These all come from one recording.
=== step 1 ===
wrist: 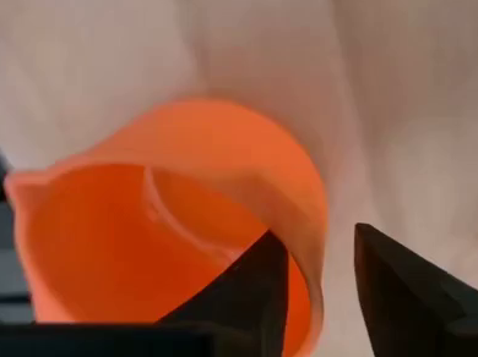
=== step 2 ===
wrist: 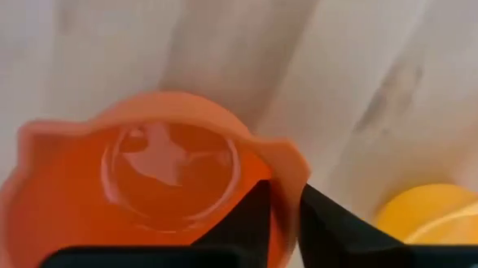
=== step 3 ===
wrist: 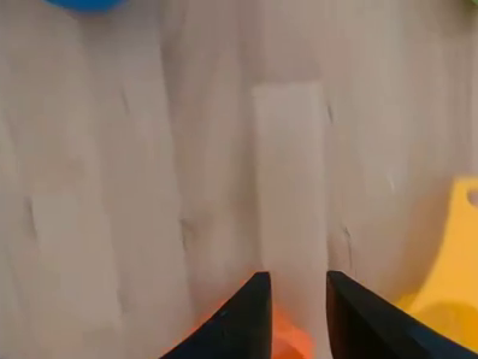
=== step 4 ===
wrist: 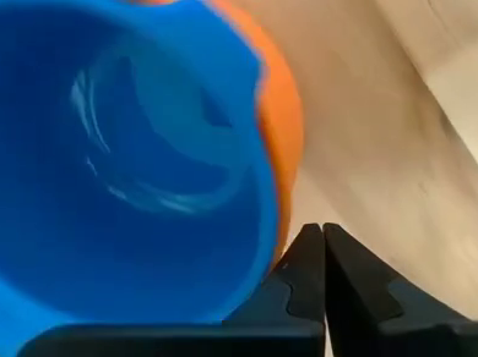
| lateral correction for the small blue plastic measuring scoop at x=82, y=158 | left |
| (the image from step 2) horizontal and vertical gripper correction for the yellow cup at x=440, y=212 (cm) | right 6.8, then down 1.0 |
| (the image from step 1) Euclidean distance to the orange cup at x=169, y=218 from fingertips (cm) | 7.1 |
